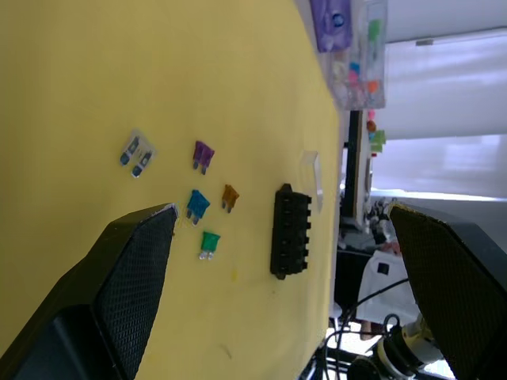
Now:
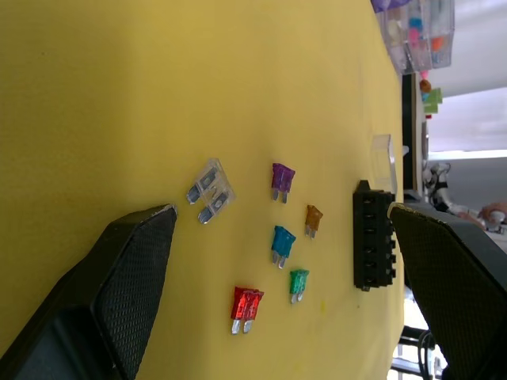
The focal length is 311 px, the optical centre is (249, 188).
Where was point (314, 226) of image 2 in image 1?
[231, 203]
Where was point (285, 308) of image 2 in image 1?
[195, 261]
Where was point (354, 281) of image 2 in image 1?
[270, 267]
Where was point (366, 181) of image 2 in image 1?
[289, 185]
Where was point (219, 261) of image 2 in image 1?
[139, 196]
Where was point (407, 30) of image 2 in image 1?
[348, 72]
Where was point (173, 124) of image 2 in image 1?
[115, 87]
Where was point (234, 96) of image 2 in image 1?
[168, 82]
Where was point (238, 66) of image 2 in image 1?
[174, 61]
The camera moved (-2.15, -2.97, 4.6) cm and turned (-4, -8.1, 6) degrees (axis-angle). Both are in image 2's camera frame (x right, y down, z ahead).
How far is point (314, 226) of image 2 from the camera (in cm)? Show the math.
In image 1: (231, 203)
Lens distortion: small
With the camera's turn undone = (231, 203) rotated by (4, 8.1, -6) degrees = (276, 181)
Shift in y = 181 - 226 = -45 px
Pixels from centre = 181 - 188 = -7 px
Depth = (focal length * move down - pixels from centre * move ahead) / shift = (311 * (-2.97) - (-7) * 4.6) / (-45) = (-923.67 - (-32.2)) / (-45) = -891.47 / (-45) = 19.8 cm
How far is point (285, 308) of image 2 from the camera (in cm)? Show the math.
In image 1: (195, 261)
Lens distortion: small
With the camera's turn undone = (195, 261) rotated by (4, 8.1, -6) degrees = (246, 240)
Shift in y = 240 - 308 = -68 px
Pixels from centre = 240 - 188 = 52 px
Depth = (focal length * move down - pixels from centre * move ahead) / shift = (311 * (-2.97) - 52 * 4.6) / (-68) = (-923.67 - 239.2) / (-68) = -1162.87 / (-68) = 17.1 cm
